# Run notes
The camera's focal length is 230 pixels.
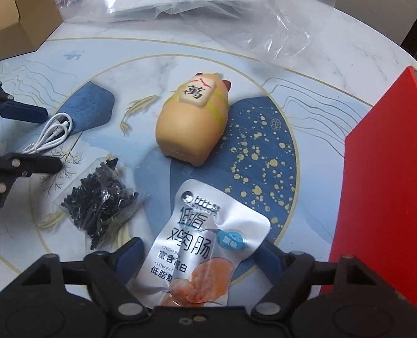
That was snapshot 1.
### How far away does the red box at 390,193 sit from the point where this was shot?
About 4.1 inches from the camera.

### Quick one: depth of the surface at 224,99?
Looks like 6.3 inches.

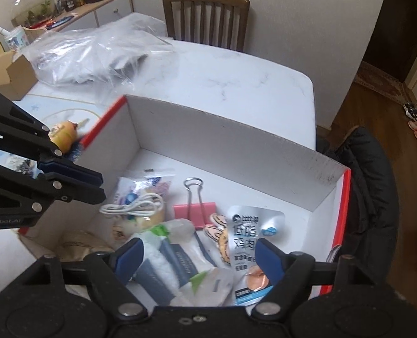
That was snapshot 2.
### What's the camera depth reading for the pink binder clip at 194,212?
The pink binder clip at 194,212 sits about 10.3 inches away.

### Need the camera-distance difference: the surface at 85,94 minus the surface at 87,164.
7.4 inches more distance.

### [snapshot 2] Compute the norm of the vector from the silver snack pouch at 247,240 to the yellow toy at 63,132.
I get 12.5 inches.

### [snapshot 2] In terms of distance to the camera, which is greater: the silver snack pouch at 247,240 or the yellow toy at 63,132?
Looks like the yellow toy.

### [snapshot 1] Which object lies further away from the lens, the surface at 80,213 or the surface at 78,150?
Probably the surface at 78,150.

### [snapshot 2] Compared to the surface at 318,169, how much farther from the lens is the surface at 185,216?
The surface at 185,216 is farther by 1.5 inches.

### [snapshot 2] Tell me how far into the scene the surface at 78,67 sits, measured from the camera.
Estimated at 15.2 inches.

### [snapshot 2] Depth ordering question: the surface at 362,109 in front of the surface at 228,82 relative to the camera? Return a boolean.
False

